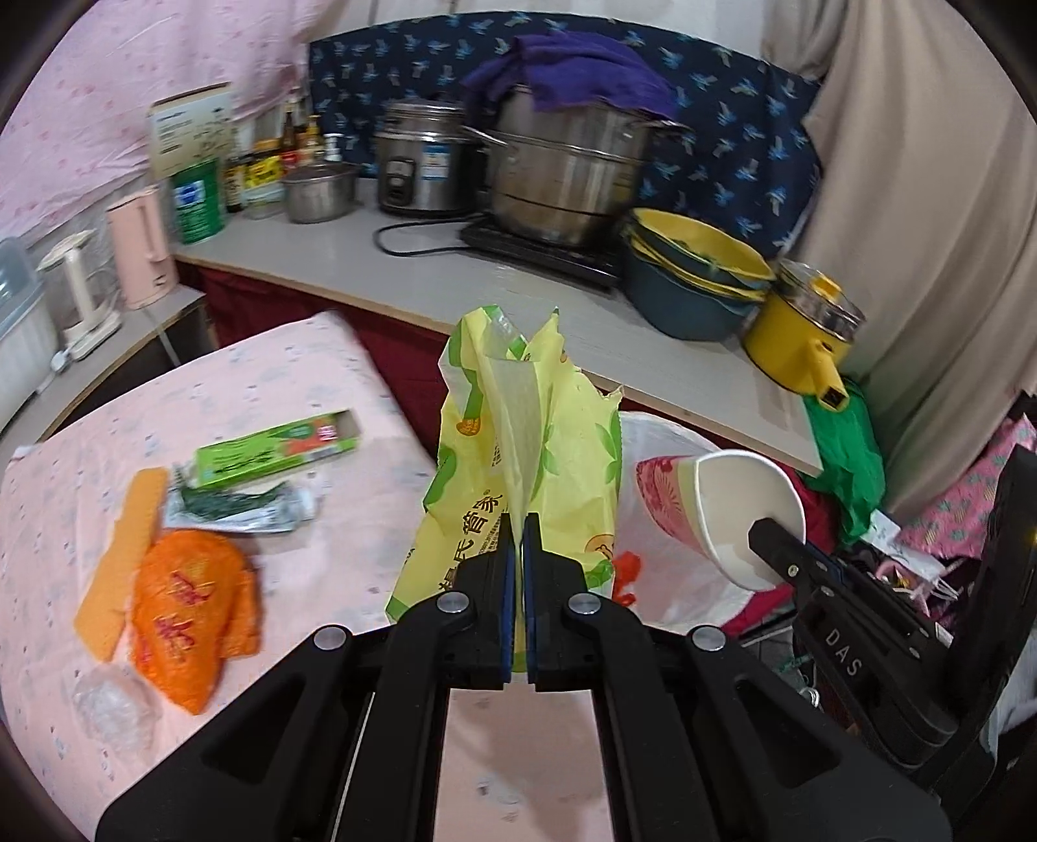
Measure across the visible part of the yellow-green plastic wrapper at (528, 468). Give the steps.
Physical size ≈ 7.4 cm
Endpoints: (438, 462), (620, 476)
Size in pixels = sqrt((620 - 438)^2 + (476 - 462)^2) = 183 px
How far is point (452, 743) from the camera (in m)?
0.195
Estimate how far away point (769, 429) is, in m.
0.436
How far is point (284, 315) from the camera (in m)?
0.625
